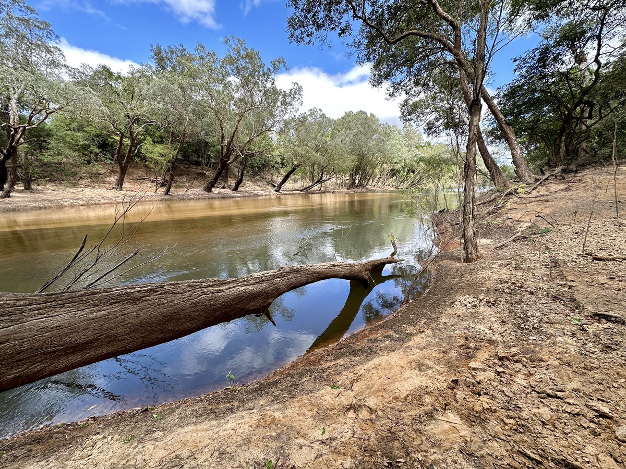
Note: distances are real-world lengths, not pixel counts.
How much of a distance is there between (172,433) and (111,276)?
586cm

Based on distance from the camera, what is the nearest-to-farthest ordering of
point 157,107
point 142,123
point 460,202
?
point 460,202 → point 157,107 → point 142,123

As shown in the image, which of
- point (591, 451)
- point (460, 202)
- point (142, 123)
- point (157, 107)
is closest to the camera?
point (591, 451)

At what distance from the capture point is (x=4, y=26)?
1383 cm

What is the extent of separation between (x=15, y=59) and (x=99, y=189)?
954 centimetres

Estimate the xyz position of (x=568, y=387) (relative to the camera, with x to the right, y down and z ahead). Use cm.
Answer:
(190, 114, 178)

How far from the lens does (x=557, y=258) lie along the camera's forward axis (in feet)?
14.3

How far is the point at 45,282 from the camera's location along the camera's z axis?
17.6 ft

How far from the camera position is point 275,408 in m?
2.04

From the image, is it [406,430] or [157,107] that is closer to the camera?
[406,430]

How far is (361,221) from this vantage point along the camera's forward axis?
545 inches

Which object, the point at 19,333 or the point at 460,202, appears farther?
the point at 460,202

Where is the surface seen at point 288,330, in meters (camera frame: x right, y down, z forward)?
(-0.43, 1.67, 4.16)

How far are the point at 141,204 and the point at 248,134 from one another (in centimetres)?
1324

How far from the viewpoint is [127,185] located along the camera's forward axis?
995 inches

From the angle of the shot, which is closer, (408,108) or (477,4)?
(477,4)

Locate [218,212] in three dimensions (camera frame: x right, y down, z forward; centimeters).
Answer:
(-644, -148, 1638)

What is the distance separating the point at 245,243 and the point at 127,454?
7.67 m

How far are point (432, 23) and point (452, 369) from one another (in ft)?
35.1

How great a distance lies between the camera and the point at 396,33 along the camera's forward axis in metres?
8.49

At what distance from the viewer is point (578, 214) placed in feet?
22.3

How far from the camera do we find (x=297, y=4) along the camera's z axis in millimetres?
7250

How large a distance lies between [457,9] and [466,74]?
94.5 inches
